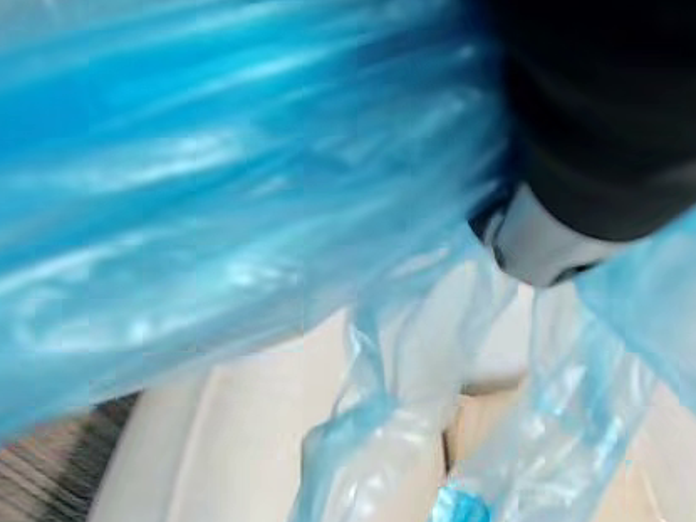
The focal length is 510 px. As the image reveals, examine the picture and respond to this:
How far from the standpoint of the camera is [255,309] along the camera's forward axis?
0.09 m

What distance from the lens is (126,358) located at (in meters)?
0.08

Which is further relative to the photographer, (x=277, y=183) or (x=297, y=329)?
(x=297, y=329)

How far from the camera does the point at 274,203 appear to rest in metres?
0.08

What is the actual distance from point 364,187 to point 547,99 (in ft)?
0.10

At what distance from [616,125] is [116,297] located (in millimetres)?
69

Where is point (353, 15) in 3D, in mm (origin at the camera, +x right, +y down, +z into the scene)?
(1, -32, 66)

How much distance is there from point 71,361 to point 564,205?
7.4 cm

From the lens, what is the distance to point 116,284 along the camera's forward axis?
0.07 metres

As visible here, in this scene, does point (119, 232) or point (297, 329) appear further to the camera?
point (297, 329)

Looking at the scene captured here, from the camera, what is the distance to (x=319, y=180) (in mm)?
75

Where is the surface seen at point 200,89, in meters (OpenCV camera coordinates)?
(-0.018, -0.021, 0.066)

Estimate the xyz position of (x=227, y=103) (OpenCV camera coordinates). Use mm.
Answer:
(-15, -20, 67)

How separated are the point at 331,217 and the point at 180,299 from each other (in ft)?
0.08

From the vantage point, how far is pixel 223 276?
79mm

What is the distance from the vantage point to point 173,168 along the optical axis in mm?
69

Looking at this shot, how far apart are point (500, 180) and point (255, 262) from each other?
0.04 meters

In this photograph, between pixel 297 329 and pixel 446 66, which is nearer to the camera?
pixel 446 66

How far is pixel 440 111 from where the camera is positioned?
0.242ft

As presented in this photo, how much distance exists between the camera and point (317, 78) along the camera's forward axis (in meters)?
0.07
